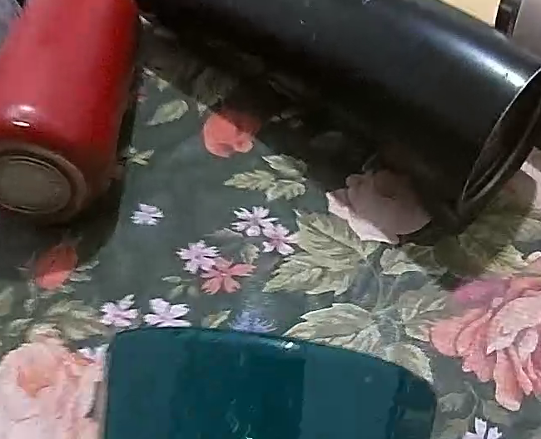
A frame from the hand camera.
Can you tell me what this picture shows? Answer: It shows a few cylindrical or rounded objects resting on a dark surface with a floral pattern.
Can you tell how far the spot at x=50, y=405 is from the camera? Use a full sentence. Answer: From where the picture was taken, the spot at x=50, y=405 is about 14.4 centimeters away.
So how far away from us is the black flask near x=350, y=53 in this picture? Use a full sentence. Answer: The picture puts the black flask near x=350, y=53 at a depth of 15.6 centimeters.
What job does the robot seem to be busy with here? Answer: It may be about to handle the items on the table, but no clear task is visible.
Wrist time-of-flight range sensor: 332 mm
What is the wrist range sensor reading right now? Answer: 332 mm
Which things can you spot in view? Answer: A red cylindrical object, a black cylindrical object, a teal object and a flowery covering.
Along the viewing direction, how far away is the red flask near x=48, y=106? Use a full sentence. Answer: The distance between the lens and the red flask near x=48, y=106 is 15.4 centimeters.
